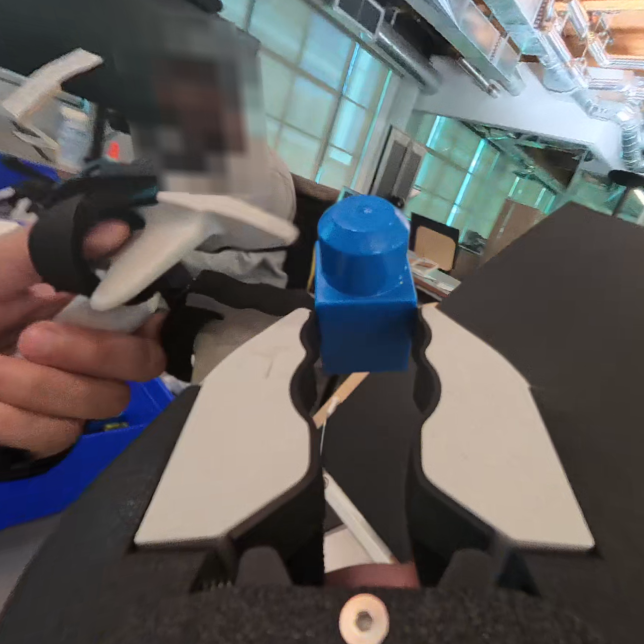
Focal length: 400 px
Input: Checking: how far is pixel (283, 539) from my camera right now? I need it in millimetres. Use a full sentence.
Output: The estimated depth of pixel (283, 539) from the camera is 69 mm.
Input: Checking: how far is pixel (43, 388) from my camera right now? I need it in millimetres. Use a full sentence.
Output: The estimated depth of pixel (43, 388) from the camera is 167 mm.
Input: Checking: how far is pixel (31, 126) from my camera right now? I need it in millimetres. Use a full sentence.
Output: The estimated depth of pixel (31, 126) from the camera is 2064 mm.
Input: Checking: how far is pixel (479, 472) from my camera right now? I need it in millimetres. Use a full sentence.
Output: The estimated depth of pixel (479, 472) from the camera is 68 mm.
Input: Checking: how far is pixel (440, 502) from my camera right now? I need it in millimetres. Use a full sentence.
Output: The estimated depth of pixel (440, 502) from the camera is 64 mm.
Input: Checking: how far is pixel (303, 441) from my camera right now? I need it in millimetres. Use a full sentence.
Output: The estimated depth of pixel (303, 441) from the camera is 78 mm.
